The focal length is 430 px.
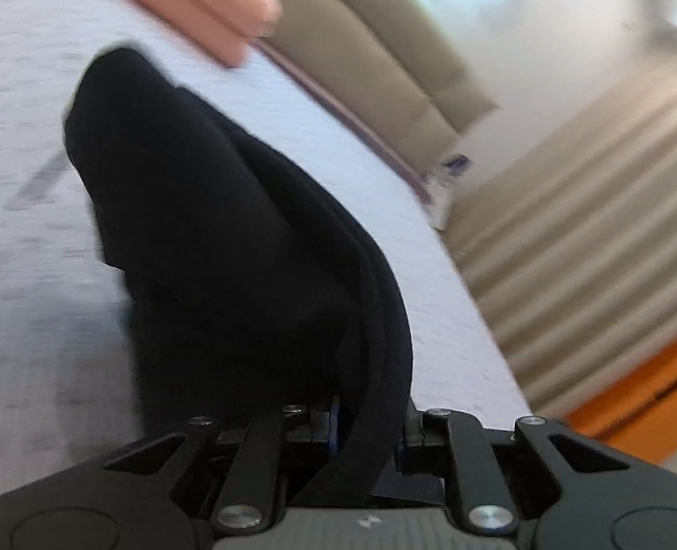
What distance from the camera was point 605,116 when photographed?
77.18 inches

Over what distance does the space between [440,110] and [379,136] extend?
0.327 m

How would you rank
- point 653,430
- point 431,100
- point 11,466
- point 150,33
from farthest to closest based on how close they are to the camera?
point 431,100
point 653,430
point 150,33
point 11,466

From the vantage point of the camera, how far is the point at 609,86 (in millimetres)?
2069

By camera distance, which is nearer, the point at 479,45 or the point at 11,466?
the point at 11,466

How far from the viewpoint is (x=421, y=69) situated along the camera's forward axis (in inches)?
67.56

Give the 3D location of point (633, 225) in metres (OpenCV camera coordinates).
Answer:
(1.287, -0.227, 1.583)

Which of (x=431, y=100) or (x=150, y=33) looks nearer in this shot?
(x=150, y=33)

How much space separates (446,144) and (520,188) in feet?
1.713

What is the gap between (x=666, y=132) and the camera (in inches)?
63.97

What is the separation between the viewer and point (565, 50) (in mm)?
1899

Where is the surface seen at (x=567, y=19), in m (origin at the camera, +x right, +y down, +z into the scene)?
(1.181, -1.367, 1.764)

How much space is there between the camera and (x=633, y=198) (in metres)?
1.621

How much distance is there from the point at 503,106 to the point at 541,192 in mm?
521

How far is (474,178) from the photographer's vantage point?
95.46 inches

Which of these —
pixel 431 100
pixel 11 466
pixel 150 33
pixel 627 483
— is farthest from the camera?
pixel 431 100

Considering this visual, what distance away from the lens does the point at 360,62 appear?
1.601 m

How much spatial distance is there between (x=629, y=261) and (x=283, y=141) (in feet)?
5.012

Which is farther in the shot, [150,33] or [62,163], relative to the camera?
[150,33]

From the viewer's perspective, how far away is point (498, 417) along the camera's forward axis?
2.624 ft

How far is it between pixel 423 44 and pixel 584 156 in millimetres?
1040

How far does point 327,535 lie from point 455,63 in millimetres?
2012

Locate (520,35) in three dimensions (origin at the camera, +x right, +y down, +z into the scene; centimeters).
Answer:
(90.1, -123.1, 182.6)
